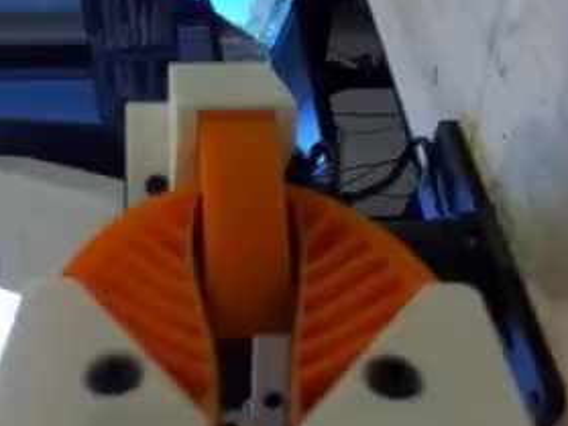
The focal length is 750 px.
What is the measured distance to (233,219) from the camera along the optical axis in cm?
14.4

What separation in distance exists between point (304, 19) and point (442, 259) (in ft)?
2.378

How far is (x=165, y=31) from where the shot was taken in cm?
184.0

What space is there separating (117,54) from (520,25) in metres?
1.641

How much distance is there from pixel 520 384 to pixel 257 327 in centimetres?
27.6

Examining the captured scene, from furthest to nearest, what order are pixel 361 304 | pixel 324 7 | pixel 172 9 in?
pixel 172 9, pixel 324 7, pixel 361 304

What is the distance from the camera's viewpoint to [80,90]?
3.147 m

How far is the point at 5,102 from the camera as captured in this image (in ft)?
10.041

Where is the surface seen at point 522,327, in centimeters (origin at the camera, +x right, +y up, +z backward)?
(11.6, -5.6, -37.9)

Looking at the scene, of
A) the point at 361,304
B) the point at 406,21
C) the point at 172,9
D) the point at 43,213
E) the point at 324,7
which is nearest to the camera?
the point at 361,304

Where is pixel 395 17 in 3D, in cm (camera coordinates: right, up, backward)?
(9.0, 16.0, -60.5)

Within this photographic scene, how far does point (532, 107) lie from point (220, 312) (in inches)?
11.14

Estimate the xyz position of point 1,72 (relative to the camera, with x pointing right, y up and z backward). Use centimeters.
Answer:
(-123.7, 61.3, -314.6)

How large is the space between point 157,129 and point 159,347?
0.163 meters

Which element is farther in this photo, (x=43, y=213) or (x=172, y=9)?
(x=172, y=9)

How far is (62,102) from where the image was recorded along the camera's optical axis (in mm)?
3098

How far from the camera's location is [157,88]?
6.118 ft

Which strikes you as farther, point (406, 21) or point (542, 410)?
point (406, 21)

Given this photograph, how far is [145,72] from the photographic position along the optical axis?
1.872 m

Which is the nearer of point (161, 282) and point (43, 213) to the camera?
point (161, 282)

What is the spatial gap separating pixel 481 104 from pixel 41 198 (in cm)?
26.1

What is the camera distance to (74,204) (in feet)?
1.009

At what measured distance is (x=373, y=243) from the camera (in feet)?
0.481
